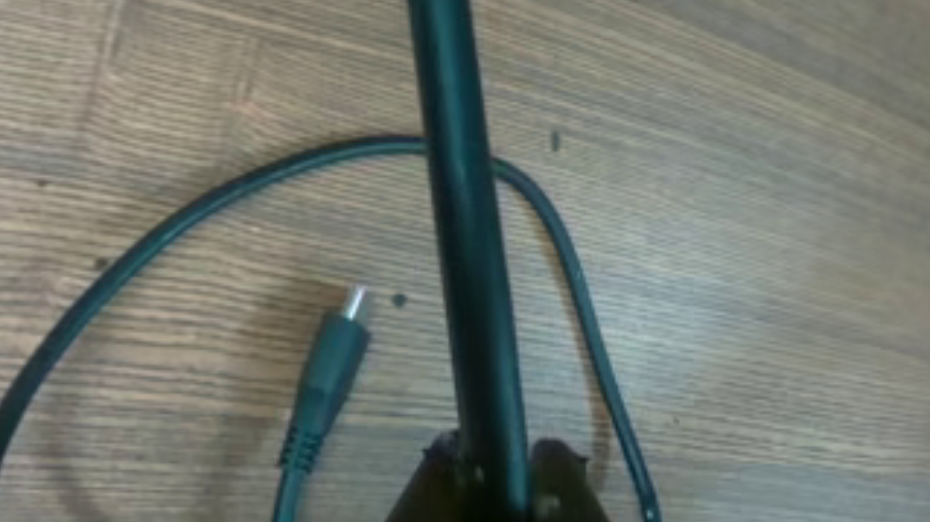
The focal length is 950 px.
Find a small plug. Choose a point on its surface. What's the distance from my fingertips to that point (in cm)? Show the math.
Where the fingertips would meet: pixel (499, 486), depth ≈ 9.5 cm
Small plug: pixel (342, 339), depth ≈ 26.8 cm
Forward = object depth - fingertip depth = 26.8 - 9.5 = 17.3 cm
Right of the fingertips ≈ -4.6 cm
Down from the fingertips ≈ 2.0 cm
Total distance = √(forward² + right² + down²) = √(17.3² + (-4.6)² + 2.0²) = 18.0 cm
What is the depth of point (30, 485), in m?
0.23
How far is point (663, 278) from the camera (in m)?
0.34
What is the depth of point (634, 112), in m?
0.33
